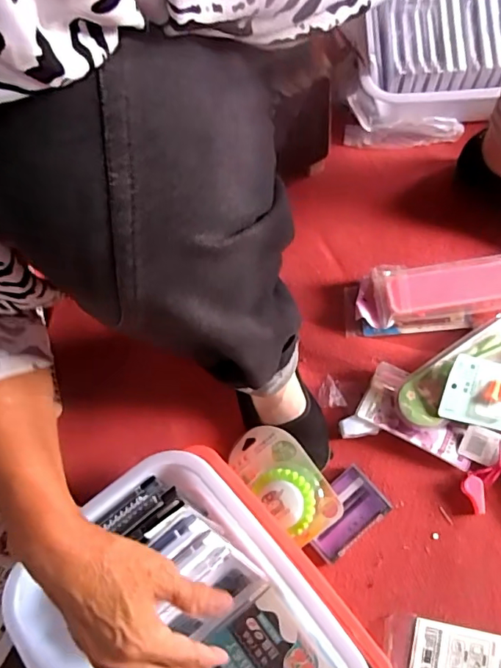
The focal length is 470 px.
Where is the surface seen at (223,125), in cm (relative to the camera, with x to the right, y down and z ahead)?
(-0.8, -8.6, 23.1)

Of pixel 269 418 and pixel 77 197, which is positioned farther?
pixel 269 418

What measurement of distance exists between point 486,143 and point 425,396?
1.042ft

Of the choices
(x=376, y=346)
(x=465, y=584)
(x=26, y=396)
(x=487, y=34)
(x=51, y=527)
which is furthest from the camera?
(x=487, y=34)

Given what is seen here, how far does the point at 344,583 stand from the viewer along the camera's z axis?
494mm

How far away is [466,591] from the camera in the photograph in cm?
46.6

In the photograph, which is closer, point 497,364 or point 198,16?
point 198,16

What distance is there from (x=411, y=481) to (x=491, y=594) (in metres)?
0.15

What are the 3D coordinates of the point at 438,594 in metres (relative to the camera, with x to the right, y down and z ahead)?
(0.216, 0.299, 0.470)

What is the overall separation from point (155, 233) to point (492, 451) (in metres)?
0.47

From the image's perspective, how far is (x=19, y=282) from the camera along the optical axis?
0.936 ft

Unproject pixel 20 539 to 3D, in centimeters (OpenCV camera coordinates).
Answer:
(-13.8, 12.9, 29.5)

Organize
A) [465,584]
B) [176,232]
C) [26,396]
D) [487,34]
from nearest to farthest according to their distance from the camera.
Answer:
[176,232] < [26,396] < [465,584] < [487,34]

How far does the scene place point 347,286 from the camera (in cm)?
64.3

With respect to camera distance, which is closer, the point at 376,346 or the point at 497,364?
the point at 497,364

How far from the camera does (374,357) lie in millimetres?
588

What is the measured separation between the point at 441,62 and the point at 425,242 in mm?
222

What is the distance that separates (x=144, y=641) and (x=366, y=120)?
0.68m

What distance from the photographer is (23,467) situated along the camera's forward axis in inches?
11.77

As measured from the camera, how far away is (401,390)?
1.766 feet

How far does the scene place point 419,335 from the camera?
0.60 metres

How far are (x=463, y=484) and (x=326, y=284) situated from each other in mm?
312

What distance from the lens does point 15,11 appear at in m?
0.16
